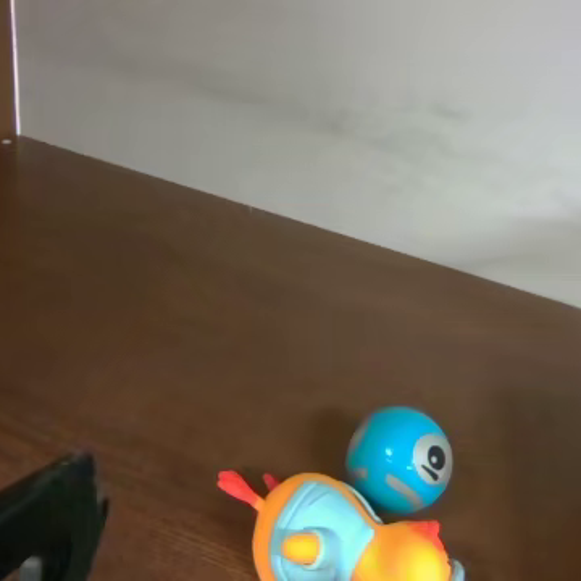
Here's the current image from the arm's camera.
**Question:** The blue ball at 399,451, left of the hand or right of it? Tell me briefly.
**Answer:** The lateral correction needed for the blue ball at 399,451 is to the right.

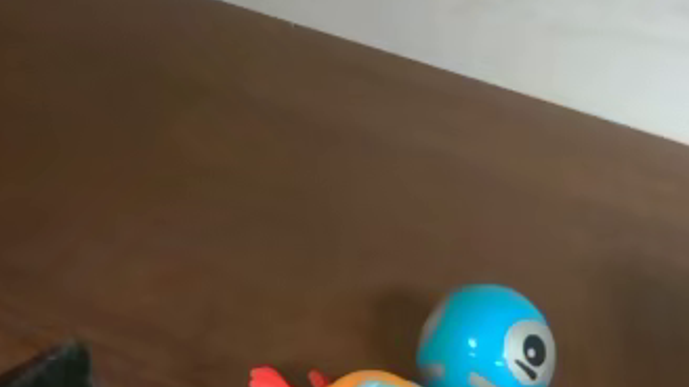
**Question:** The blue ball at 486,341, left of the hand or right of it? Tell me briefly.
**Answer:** The lateral correction needed for the blue ball at 486,341 is to the right.

